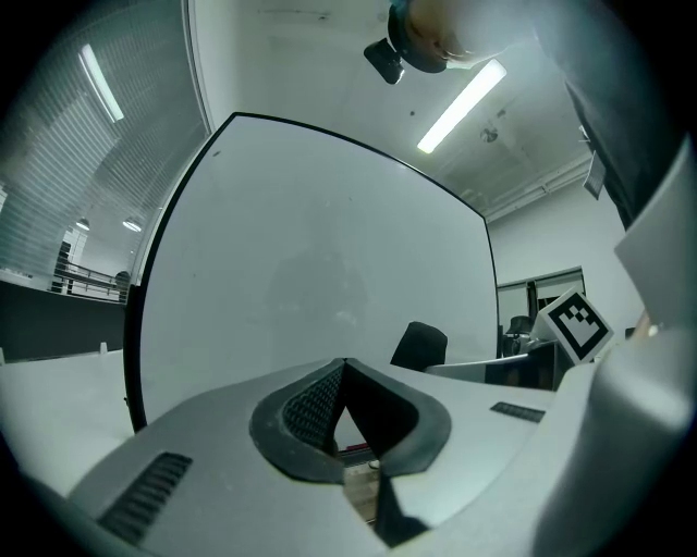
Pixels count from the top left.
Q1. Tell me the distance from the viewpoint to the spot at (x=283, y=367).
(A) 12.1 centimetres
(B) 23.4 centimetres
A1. B

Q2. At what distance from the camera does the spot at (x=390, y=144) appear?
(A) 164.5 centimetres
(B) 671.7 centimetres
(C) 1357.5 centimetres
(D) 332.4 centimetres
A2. A

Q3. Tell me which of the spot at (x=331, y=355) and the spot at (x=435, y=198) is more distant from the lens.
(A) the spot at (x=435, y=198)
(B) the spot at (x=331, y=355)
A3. A

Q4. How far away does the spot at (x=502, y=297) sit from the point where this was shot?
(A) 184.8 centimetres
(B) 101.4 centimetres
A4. A

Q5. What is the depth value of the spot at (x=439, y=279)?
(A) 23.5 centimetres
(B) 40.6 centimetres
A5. B

